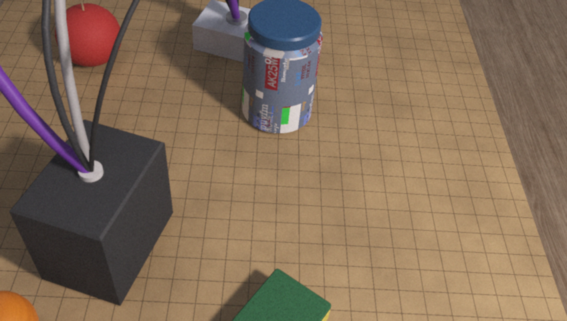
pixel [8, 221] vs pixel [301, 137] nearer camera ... Pixel [8, 221].
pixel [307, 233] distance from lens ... 55.0 cm.
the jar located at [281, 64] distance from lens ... 55.7 cm.
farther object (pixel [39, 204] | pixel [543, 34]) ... Pixel [543, 34].
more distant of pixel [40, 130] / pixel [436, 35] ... Pixel [436, 35].
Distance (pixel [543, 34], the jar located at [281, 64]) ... 213.1 cm.
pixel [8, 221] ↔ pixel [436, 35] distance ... 58.1 cm.
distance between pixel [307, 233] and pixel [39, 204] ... 24.5 cm.
